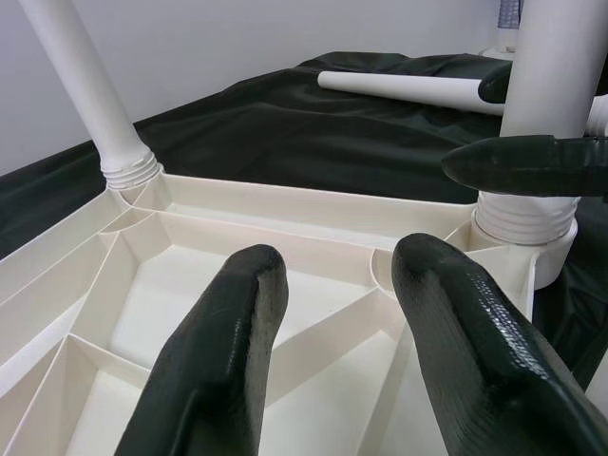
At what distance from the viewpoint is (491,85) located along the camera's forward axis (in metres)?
0.192

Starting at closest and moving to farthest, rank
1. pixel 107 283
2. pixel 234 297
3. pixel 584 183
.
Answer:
pixel 234 297, pixel 584 183, pixel 107 283

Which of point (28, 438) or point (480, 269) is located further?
point (28, 438)

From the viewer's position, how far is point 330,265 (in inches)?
9.07

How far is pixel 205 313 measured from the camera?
0.065 m

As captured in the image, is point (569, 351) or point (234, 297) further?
point (569, 351)

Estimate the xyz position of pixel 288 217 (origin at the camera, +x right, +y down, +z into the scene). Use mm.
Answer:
(-14, -7, 285)

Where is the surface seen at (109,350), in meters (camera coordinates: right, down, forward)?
(-0.115, 0.072, 0.223)

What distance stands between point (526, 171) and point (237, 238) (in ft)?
0.605

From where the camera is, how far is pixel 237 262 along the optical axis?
0.084m

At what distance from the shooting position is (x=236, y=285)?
0.072 metres

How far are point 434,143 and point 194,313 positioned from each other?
0.327 meters

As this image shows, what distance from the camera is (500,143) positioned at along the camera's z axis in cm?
15.0

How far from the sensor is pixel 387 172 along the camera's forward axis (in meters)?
0.329

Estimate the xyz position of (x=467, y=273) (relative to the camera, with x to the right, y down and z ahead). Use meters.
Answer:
(0.030, 0.009, 0.072)

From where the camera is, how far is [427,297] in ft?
0.257

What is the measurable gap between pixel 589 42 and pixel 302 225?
18.8cm

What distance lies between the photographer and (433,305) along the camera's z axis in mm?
75

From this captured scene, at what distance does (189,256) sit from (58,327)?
0.303ft

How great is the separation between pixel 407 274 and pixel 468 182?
9.0cm

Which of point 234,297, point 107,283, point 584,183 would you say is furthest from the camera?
point 107,283

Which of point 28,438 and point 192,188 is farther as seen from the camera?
point 192,188

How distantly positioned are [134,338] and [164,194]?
5.57 inches
